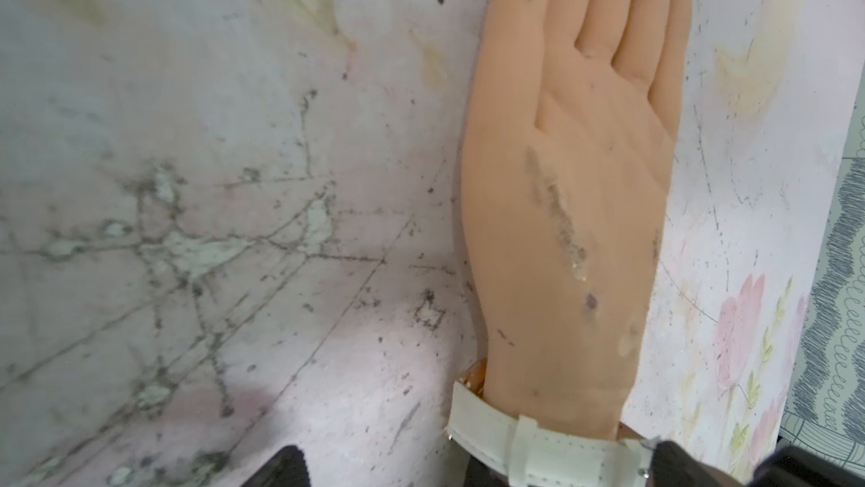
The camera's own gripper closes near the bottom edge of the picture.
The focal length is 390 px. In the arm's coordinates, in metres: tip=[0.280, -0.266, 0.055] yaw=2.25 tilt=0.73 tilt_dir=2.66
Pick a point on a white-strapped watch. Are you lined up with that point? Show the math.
White-strapped watch: pixel (581, 466)
Where the gripper would land if lowered vertically: (400, 394)
Error right in the image ≈ 0.031 m
Error up in the image ≈ -0.011 m
Image right, in the arm's axes = (cos(yaw), sin(yaw)) = (cos(2.25), sin(2.25)) = (-0.628, 0.778)
Image up, in the arm's axes = (-sin(yaw), cos(yaw)) = (-0.778, -0.628)
Move = error right · image right + error up · image up = 0.031 · (-0.628, 0.778) + (-0.011) · (-0.778, -0.628) = (-0.011, 0.031) m
Goal = tip + move = (0.280, -0.266) + (-0.011, 0.031) = (0.269, -0.235) m
Length of the move = √((-0.011)² + 0.031²) = 0.033 m
Lined up (within 0.02 m)? 0.033 ≥ 0.02, so no
